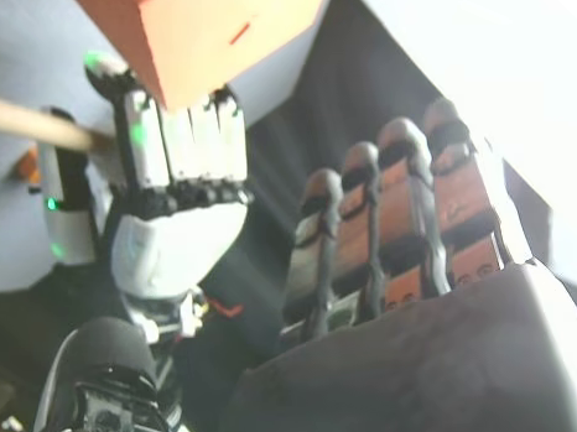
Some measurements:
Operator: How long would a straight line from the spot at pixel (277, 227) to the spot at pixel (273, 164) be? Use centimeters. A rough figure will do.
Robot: 15 centimeters
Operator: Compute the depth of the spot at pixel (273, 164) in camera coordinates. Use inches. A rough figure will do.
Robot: 38 inches
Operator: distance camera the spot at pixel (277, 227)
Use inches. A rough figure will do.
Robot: 37 inches
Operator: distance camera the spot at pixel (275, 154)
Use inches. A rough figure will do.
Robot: 38 inches
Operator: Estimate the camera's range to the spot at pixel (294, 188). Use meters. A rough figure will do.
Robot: 0.96 meters
